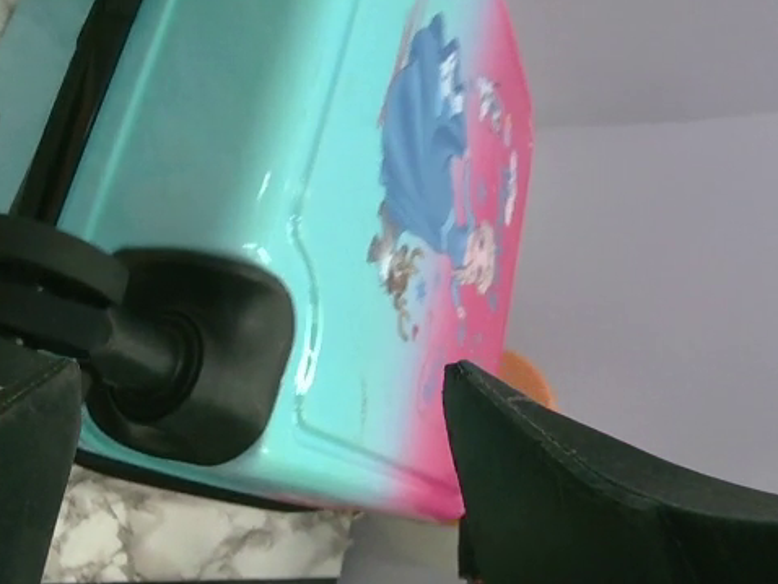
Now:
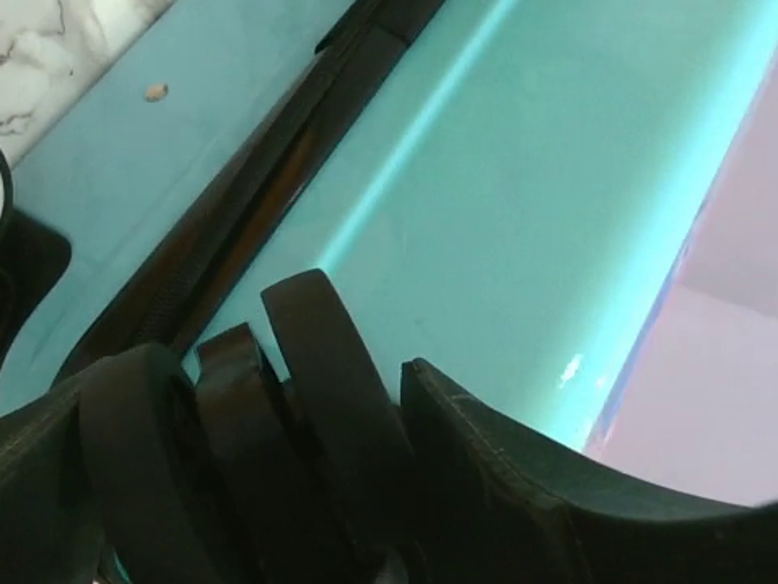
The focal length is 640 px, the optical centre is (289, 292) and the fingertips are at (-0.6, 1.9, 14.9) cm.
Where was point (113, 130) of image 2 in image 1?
out of view
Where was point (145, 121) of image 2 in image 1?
out of view
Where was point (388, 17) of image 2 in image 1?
[110, 6]
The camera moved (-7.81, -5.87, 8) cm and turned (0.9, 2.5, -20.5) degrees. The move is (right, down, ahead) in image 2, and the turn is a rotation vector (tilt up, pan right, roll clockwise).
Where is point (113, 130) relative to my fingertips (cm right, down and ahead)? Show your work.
Match in image 1: out of view, so can't triangulate
Depth ≈ 24.7 cm
Right of the camera = (x - centre x) · depth / focal length = (113 - 289) · 24.7 / 640 = -6.8 cm
Down from the camera = (y - centre y) · depth / focal length = (130 - 292) · 24.7 / 640 = -6.3 cm
From the fingertips = (right, down, depth) - fingertips = (-6.8, -6.3, 24.7) - (-0.6, 1.9, 14.9) = (-6.2, -8.2, 9.8) cm
Would the fingertips close on that exact spot? no
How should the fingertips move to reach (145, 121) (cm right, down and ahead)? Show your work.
Match in image 1: out of view, so can't triangulate
Depth ≈ 24.3 cm
Right of the camera = (x - centre x) · depth / focal length = (145 - 289) · 24.3 / 640 = -5.5 cm
Down from the camera = (y - centre y) · depth / focal length = (121 - 292) · 24.3 / 640 = -6.5 cm
From the fingertips = (right, down, depth) - fingertips = (-5.5, -6.5, 24.3) - (-0.6, 1.9, 14.9) = (-4.9, -8.4, 9.4) cm
Would the fingertips close on that exact spot? no
